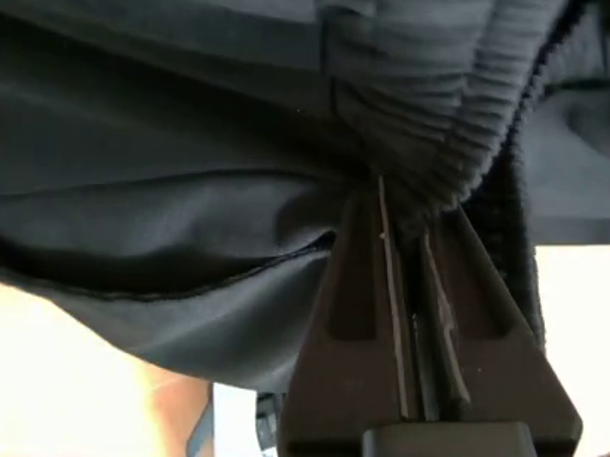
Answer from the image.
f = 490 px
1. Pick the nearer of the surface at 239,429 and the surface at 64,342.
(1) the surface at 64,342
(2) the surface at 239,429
2
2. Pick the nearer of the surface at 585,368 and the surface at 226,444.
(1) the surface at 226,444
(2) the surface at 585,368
1
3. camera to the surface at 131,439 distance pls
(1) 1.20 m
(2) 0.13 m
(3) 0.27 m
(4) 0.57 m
1
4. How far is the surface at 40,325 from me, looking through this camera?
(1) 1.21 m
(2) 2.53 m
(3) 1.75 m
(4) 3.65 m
1
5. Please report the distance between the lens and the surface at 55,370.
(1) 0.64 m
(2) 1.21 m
2
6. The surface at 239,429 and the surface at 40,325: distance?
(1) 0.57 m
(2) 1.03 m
1
